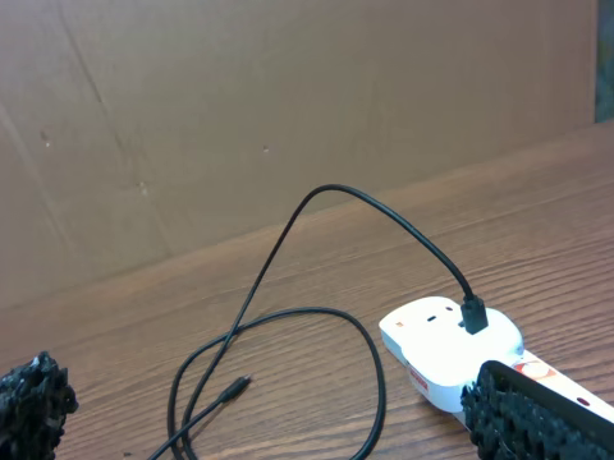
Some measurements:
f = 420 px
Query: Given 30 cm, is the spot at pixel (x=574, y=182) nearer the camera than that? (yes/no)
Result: no
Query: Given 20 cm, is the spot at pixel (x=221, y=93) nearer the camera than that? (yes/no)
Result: no
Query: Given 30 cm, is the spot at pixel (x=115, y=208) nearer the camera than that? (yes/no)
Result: no
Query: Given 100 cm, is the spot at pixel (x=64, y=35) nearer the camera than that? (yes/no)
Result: yes
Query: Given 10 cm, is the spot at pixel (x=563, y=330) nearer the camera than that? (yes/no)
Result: no
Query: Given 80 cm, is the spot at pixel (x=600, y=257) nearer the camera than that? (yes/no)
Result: yes
